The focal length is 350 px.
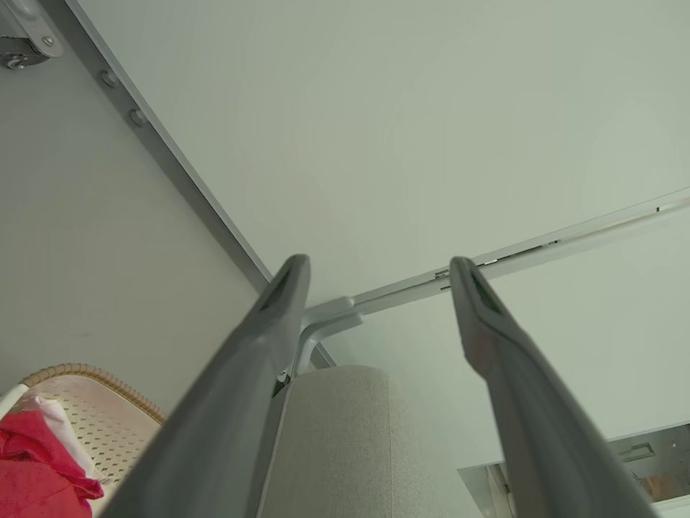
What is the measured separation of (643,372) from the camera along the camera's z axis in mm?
1029

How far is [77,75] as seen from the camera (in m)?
0.655

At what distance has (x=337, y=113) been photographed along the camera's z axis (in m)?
0.673

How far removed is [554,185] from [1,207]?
0.951m

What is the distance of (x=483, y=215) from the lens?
77.5 cm

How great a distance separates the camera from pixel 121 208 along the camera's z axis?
2.178ft

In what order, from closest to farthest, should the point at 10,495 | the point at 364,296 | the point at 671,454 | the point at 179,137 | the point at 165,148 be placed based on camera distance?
1. the point at 10,495
2. the point at 179,137
3. the point at 165,148
4. the point at 364,296
5. the point at 671,454

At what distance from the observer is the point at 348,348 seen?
1066mm

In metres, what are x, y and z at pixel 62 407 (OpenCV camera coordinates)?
(-0.324, 0.170, 0.414)

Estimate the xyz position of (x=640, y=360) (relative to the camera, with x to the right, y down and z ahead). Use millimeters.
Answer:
(902, 311, 1001)

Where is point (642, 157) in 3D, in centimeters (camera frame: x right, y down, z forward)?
(61.2, -20.8, 66.3)

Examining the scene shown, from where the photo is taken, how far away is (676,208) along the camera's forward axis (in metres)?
0.729

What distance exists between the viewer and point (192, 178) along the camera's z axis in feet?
2.563

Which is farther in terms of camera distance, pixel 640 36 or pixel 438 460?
pixel 438 460

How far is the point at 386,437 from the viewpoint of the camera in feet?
2.043

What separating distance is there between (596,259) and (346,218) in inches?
24.47

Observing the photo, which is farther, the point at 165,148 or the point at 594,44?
the point at 165,148

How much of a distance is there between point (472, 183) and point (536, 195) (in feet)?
0.481

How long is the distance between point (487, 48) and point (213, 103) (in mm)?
516

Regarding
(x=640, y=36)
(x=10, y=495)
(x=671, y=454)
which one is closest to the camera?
(x=10, y=495)

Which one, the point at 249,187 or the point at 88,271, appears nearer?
the point at 88,271

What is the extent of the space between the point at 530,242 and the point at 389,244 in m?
0.337

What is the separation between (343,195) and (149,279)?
41.4cm
